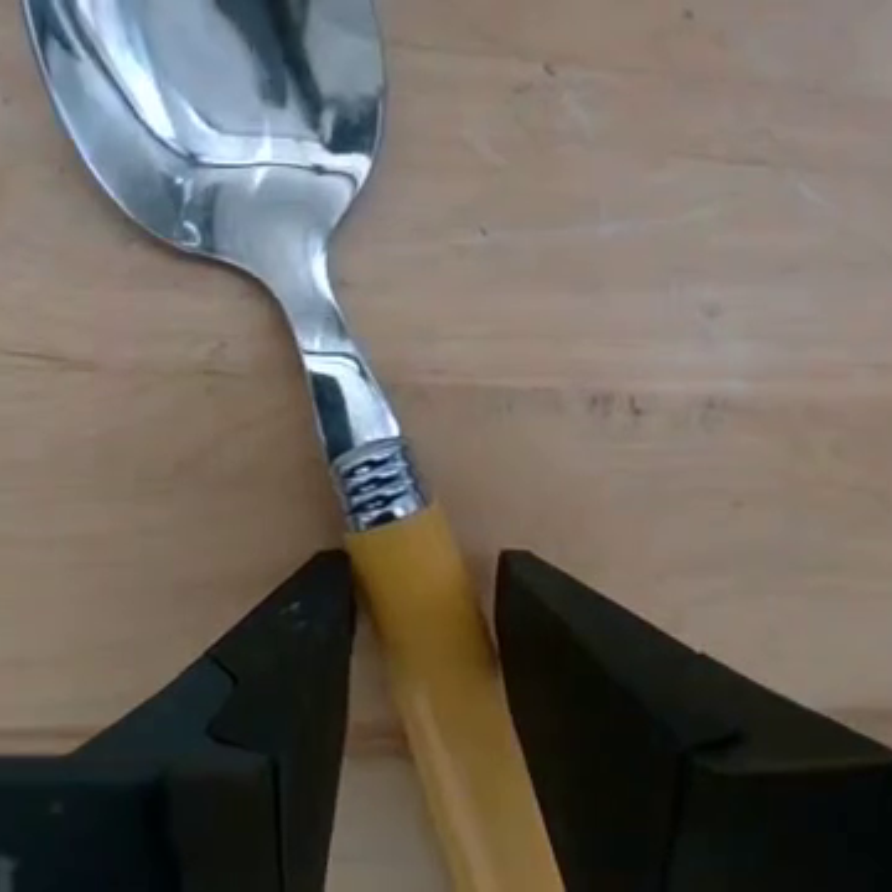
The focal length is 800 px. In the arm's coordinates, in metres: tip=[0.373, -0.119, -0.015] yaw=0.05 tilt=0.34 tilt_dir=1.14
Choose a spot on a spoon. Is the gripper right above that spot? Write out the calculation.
Spoon: pixel (281, 172)
Going straight down, the gripper lands at: (412, 593)
Error right in the image ≈ -0.018 m
Error up in the image ≈ 0.053 m
Image right, in the arm's axes = (cos(yaw), sin(yaw)) = (cos(0.05), sin(0.05)) = (0.999, 0.050)
Image up, in the arm's axes = (-sin(yaw), cos(yaw)) = (-0.050, 0.999)
Move = error right × image right + error up × image up = -0.018 × (0.999, 0.050) + 0.053 × (-0.050, 0.999) = (-0.021, 0.052) m
Target = tip + move = (0.373, -0.119) + (-0.021, 0.052) = (0.352, -0.067) m
Length of the move = √((-0.021)² + 0.052²) = 0.056 m
Lined up (within 0.02 m)? 0.056 ≥ 0.02, so no
